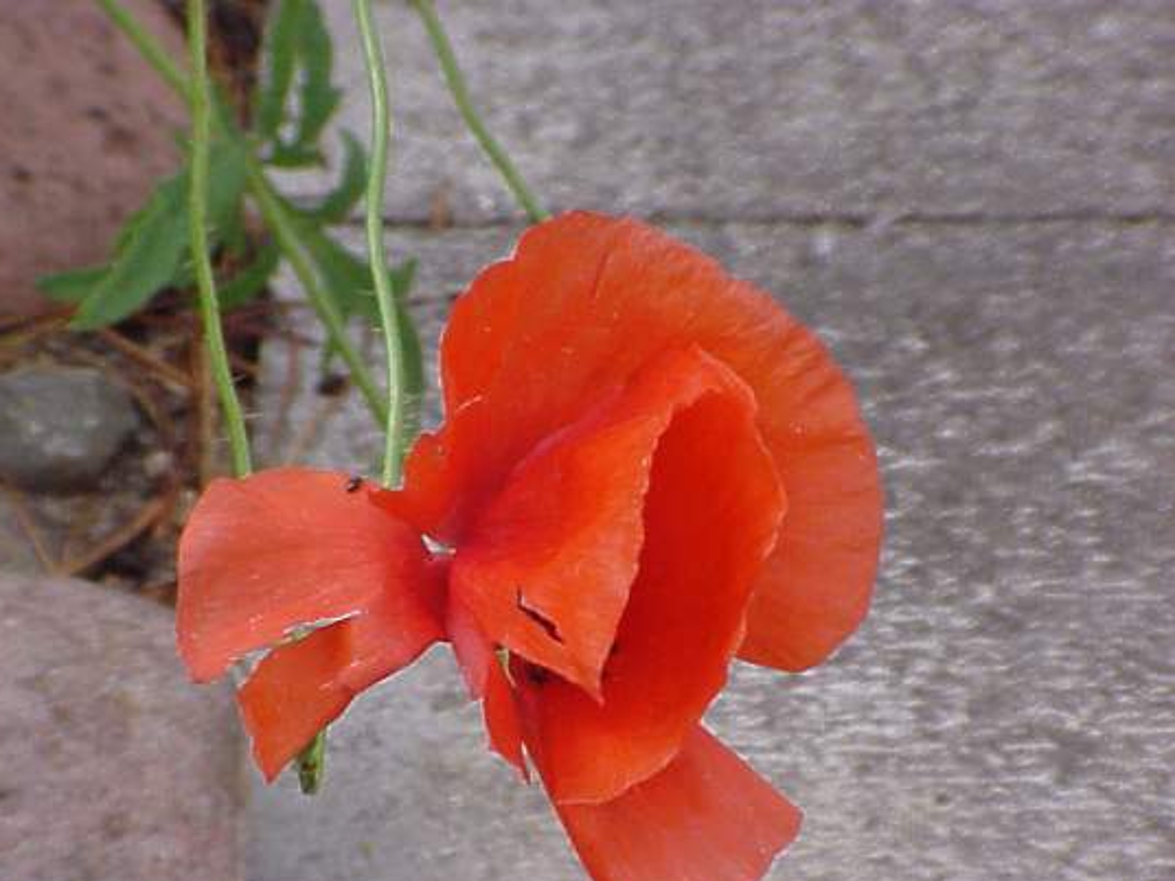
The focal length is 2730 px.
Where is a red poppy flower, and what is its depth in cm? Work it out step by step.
Location: (573, 555)
Edge pixels: (257, 752), (849, 391)
Apparent size = √((849 − 257)² + (752 − 391)²) = 693 px
True size ≈ 6.7 cm
Distance from the camera = focal length × true size ÷ apparent size = 2730 × 6.7 ÷ 693 = 26.4 cm
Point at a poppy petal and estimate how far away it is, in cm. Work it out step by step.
Location: (597, 345)
Edge pixels: (461, 296), (877, 533)
Apparent size = √((877 − 461)² + (533 − 296)²) = 479 px
True size ≈ 4.7 cm
Distance from the camera = focal length × true size ÷ apparent size = 2730 × 4.7 ÷ 479 = 26.8 cm
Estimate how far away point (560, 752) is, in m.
0.26
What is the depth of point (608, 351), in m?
0.27
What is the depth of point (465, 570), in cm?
26.6
